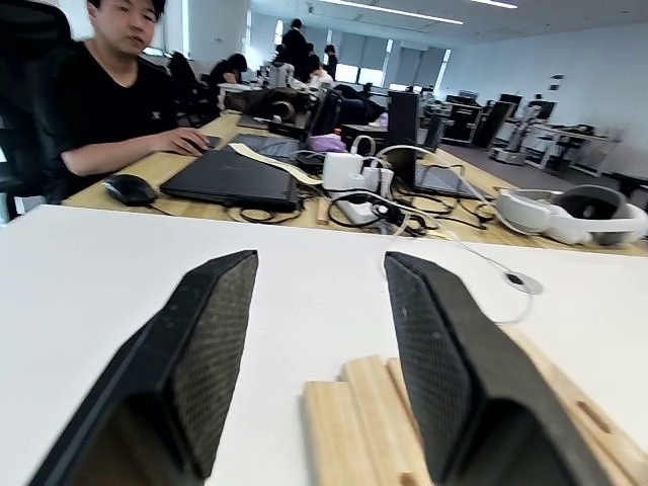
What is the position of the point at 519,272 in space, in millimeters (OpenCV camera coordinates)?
(336, 37, 523)

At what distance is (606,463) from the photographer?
21.9 cm

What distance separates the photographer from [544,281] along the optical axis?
0.50 meters

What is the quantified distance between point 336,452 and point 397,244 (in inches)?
15.79

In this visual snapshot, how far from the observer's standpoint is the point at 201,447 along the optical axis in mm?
63

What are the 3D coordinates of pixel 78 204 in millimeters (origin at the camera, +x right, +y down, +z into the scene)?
(-428, -82, 541)

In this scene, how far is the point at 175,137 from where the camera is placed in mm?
907

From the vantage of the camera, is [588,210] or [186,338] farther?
[588,210]

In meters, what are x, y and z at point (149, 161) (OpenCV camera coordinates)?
(-0.464, -0.240, 0.830)

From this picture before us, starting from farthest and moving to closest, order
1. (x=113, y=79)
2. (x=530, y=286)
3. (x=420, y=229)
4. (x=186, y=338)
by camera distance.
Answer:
(x=113, y=79) → (x=420, y=229) → (x=530, y=286) → (x=186, y=338)

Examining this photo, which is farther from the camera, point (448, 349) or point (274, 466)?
point (274, 466)

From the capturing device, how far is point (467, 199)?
89.0 cm

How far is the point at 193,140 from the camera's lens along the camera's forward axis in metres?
0.92

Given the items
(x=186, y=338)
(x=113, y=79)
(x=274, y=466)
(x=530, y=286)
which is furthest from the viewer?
(x=113, y=79)

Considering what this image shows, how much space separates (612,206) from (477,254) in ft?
1.37

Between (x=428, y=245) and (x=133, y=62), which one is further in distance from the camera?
(x=133, y=62)

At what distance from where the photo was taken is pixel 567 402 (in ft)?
0.87

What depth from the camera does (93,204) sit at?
54.9cm

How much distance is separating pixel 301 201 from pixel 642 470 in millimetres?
617

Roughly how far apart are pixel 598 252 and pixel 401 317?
2.761 feet

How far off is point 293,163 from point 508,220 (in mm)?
631

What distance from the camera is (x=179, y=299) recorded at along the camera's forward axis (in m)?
0.07

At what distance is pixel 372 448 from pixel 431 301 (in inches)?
7.62
